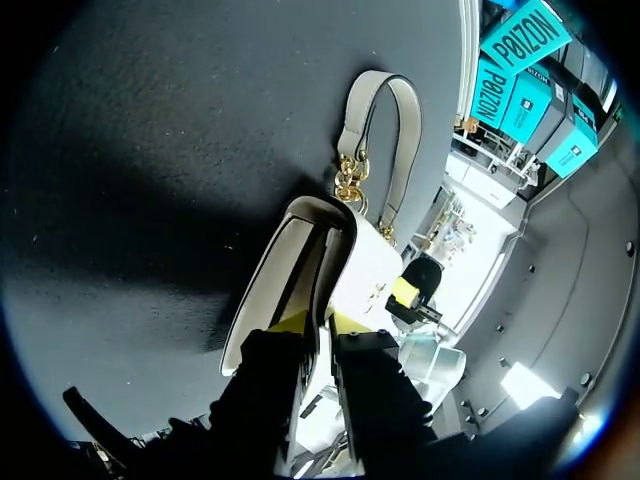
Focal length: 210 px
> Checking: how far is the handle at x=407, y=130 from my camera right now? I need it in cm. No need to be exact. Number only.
15
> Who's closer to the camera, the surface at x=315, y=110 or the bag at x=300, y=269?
surface at x=315, y=110
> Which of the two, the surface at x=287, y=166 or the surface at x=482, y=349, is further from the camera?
surface at x=482, y=349
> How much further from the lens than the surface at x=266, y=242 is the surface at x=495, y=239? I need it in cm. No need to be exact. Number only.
394
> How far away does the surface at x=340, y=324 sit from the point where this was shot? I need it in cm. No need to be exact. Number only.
9
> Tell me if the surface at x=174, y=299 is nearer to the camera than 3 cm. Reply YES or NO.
NO
